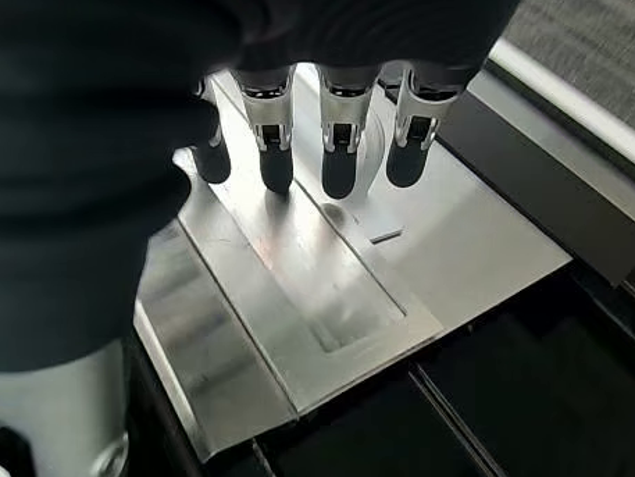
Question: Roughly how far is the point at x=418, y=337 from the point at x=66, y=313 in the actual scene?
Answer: 0.131 metres

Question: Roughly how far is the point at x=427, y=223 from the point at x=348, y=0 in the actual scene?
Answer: 0.149 metres

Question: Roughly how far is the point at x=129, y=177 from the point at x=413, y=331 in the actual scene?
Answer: 0.132 metres

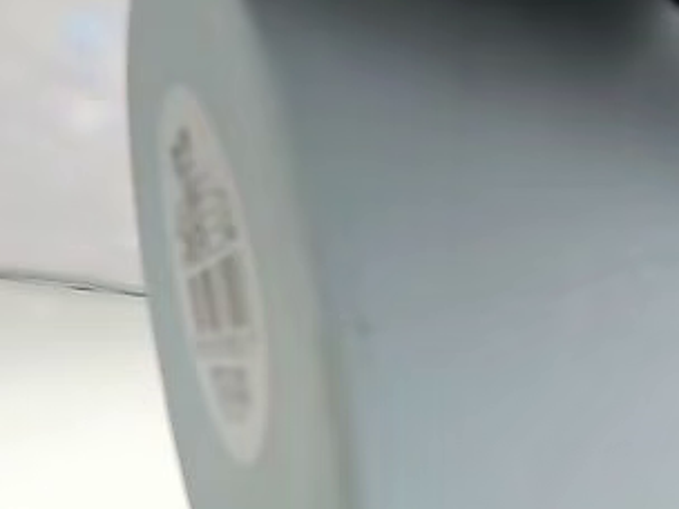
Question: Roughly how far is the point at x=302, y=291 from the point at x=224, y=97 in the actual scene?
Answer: 0.024 metres

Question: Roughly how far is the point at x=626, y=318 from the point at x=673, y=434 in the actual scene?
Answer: 0.015 metres

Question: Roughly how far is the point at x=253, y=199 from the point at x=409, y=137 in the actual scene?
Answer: 0.018 metres

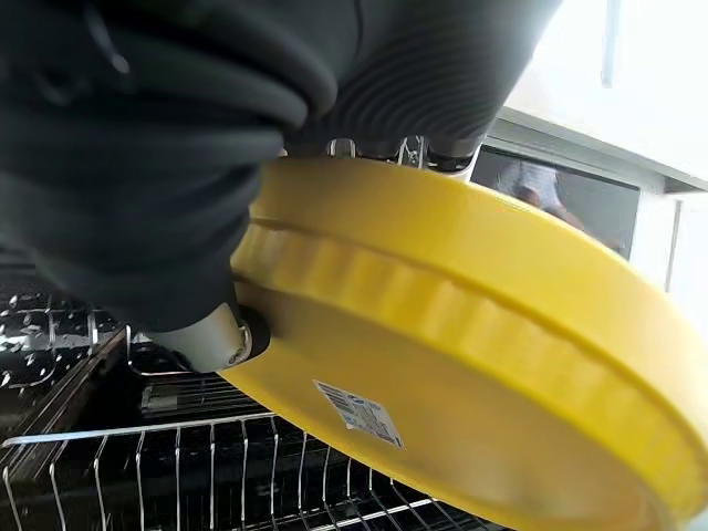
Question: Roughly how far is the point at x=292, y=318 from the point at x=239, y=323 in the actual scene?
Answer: 0.015 metres

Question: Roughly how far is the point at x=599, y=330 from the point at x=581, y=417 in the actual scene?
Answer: 0.018 metres

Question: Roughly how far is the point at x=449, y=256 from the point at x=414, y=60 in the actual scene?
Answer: 0.037 metres

